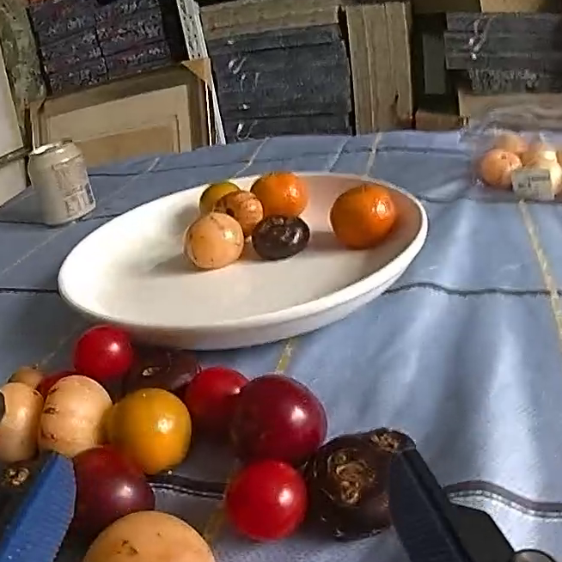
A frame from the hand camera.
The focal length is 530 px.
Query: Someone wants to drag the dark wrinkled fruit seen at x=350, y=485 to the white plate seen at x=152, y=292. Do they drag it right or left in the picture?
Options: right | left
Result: left
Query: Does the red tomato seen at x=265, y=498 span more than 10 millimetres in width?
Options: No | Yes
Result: Yes
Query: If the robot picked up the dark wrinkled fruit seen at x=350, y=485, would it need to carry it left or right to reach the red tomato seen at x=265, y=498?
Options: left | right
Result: left
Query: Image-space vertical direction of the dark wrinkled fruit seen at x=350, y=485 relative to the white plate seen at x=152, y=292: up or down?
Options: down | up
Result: down
